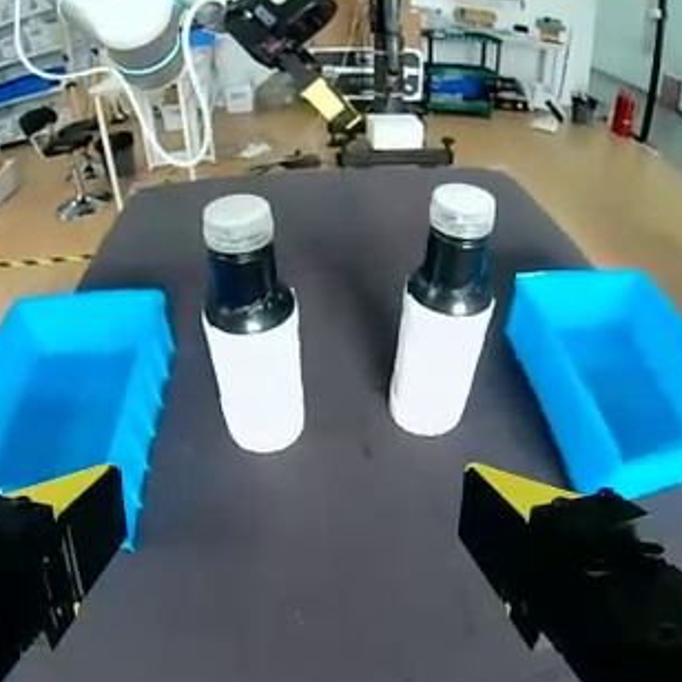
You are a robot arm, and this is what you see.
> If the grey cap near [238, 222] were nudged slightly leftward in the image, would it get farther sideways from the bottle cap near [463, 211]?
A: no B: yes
B
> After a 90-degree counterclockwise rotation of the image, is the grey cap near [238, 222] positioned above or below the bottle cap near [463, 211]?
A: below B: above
A
